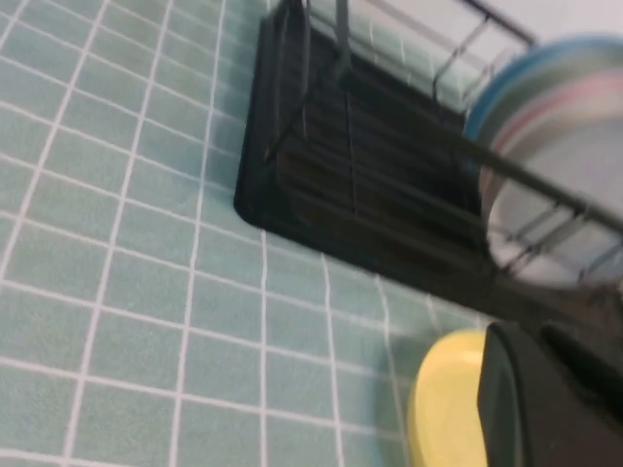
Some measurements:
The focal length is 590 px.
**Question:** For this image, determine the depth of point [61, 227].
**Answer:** ~34.4 centimetres

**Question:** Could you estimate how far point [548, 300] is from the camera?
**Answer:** ~50.0 centimetres

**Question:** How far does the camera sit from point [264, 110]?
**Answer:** ~46.4 centimetres

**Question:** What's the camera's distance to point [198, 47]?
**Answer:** ~52.0 centimetres

